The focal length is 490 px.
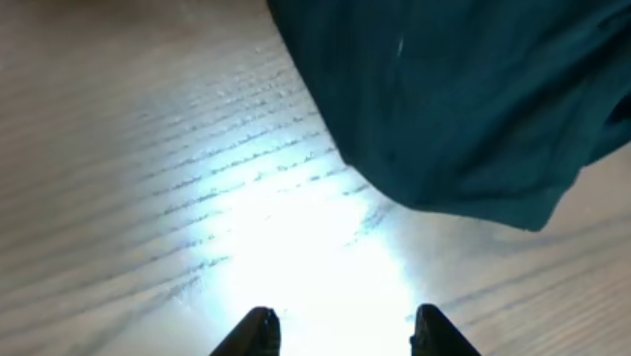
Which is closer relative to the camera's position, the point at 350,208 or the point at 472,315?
the point at 350,208

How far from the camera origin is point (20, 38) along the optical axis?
0.507ft

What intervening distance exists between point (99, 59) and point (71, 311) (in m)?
0.095

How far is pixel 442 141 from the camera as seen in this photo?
7.59 inches

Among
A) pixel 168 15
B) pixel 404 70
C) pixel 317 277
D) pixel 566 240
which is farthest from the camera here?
pixel 566 240

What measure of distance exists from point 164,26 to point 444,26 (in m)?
0.101

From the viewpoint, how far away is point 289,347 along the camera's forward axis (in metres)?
0.219

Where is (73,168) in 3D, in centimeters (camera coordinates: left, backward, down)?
(8.3, -17.2, -0.3)

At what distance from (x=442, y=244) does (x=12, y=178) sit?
16.9cm

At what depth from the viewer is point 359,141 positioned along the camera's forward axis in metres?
0.183

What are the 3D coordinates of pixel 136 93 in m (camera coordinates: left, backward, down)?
(0.060, -0.168, -0.029)

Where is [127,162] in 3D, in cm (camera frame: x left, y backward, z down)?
(6.6, -17.5, -0.6)

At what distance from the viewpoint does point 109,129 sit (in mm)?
170

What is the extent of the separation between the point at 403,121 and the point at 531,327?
0.460 feet

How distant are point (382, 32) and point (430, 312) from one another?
0.387 ft

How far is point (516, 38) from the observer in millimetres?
187

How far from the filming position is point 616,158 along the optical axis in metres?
0.227

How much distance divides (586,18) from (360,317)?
6.18 inches

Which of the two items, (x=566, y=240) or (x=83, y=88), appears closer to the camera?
(x=83, y=88)

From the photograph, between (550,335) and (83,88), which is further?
(550,335)

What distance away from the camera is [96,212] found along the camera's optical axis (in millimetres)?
179

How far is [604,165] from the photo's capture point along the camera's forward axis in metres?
0.227

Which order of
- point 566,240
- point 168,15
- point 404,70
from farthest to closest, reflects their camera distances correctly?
point 566,240 > point 404,70 > point 168,15
